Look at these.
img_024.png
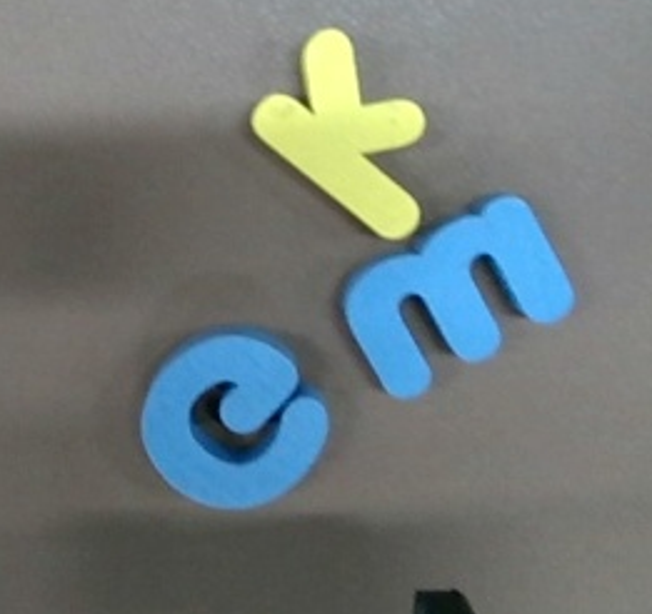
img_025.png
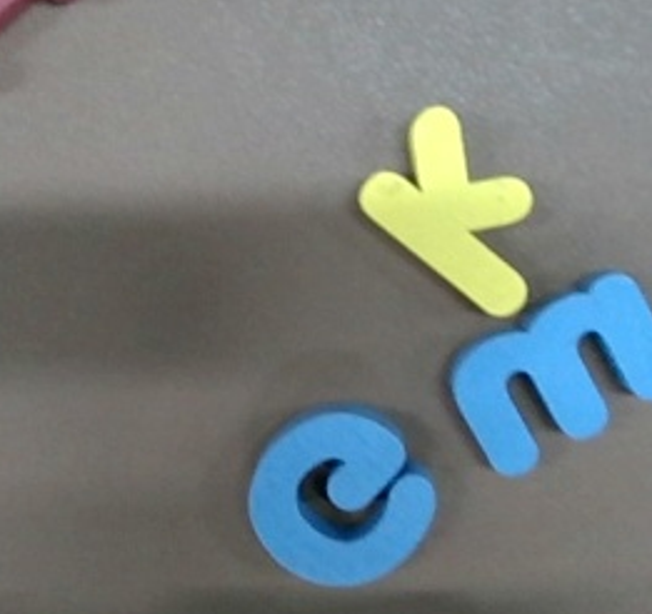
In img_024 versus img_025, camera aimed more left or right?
Right.

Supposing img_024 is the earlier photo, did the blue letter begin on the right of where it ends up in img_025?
No.

